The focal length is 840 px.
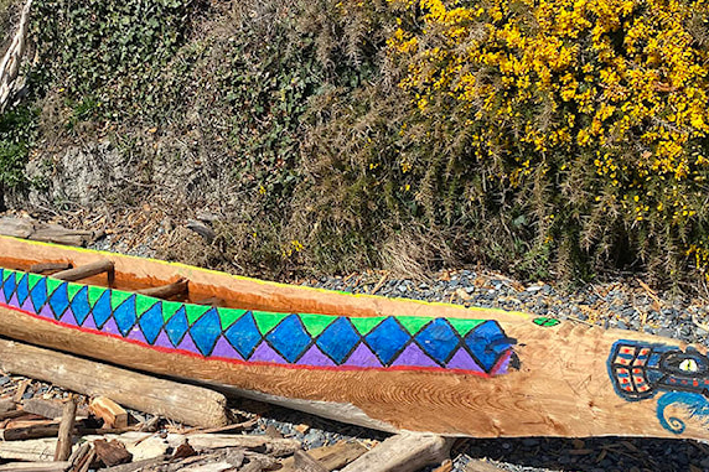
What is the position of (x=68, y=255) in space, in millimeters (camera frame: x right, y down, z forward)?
(-1899, 131, 5524)

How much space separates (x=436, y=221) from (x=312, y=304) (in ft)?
4.28

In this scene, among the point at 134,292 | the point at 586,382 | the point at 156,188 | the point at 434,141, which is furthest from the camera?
the point at 156,188

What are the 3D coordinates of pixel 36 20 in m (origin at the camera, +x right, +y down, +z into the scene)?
(-3.08, -2.08, 8.15)

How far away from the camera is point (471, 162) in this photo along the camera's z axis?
5.21 meters

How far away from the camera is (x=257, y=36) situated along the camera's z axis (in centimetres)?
655

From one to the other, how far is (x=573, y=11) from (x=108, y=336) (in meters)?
3.13

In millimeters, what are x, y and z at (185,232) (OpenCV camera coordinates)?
(-1254, -27, 6203)

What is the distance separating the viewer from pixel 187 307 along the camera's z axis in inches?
161

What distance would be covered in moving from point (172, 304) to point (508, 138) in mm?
2179

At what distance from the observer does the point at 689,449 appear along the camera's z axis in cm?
350

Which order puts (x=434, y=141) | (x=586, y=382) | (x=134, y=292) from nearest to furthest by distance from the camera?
(x=586, y=382) < (x=134, y=292) < (x=434, y=141)

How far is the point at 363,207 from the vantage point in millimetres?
5556

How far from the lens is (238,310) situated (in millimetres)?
3951

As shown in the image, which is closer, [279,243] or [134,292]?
[134,292]

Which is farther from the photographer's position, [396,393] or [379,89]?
[379,89]

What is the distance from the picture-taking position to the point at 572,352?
10.2 ft

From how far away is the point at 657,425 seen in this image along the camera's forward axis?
2925mm

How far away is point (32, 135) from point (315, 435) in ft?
17.3

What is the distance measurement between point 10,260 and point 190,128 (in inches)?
73.2

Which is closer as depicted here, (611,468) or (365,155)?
(611,468)

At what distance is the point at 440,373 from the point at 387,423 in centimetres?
44

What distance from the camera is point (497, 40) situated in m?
5.07
